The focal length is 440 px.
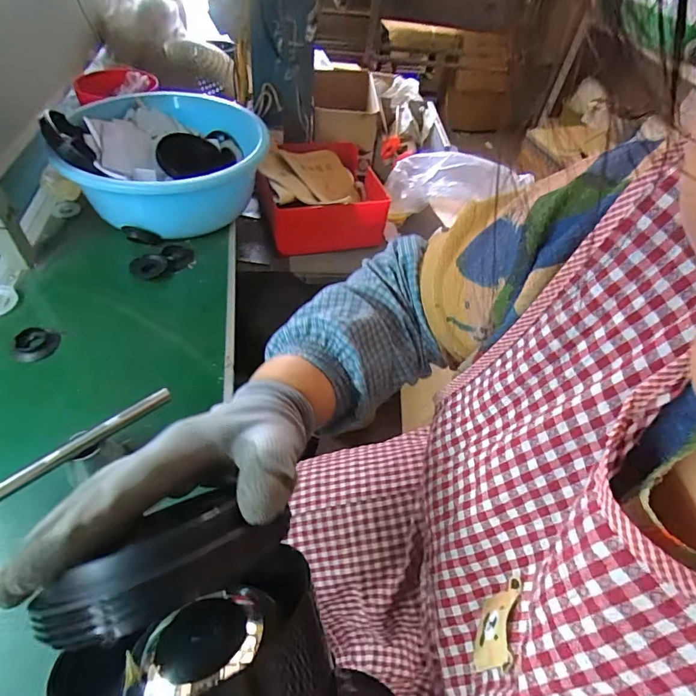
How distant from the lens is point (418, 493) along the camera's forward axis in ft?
1.526

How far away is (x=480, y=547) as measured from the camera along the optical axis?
0.254 metres

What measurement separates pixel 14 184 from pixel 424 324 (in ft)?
3.849

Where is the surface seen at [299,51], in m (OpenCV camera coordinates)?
(-0.107, -0.655, 0.967)

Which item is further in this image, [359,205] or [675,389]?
[359,205]

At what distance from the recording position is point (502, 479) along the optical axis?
249 millimetres

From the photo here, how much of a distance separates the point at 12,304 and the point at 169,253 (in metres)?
0.241

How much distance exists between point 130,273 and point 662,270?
28.61 inches

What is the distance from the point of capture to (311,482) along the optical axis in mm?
485

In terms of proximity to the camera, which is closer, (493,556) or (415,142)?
(493,556)

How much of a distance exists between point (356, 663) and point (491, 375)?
0.401 meters

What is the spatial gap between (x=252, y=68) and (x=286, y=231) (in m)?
0.409

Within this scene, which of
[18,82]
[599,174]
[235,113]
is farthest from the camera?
[18,82]

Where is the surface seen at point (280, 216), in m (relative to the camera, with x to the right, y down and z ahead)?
(-0.135, -0.267, 0.885)

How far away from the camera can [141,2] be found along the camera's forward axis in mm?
1154

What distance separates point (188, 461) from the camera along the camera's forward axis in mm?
226

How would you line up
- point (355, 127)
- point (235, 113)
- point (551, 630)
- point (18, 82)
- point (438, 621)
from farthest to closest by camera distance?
point (18, 82), point (355, 127), point (235, 113), point (438, 621), point (551, 630)

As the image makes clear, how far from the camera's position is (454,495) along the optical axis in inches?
11.07

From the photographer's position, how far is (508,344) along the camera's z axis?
27.4 cm

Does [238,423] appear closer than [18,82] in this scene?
Yes

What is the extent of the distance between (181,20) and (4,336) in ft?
3.559

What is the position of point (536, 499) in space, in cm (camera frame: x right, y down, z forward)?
(10.2, 8.2, 23.7)

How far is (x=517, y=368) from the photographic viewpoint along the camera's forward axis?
10.30 inches
